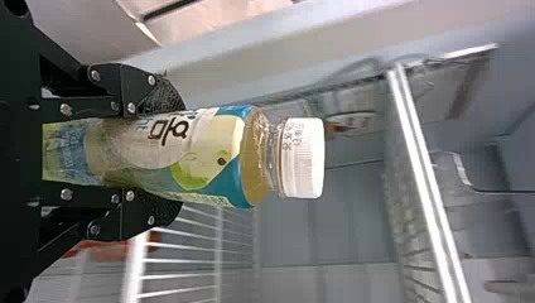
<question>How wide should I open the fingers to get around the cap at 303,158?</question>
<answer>2.2 centimetres.</answer>
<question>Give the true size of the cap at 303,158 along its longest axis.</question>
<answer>3.9 centimetres.</answer>
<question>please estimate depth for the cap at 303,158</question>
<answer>12.7 centimetres.</answer>
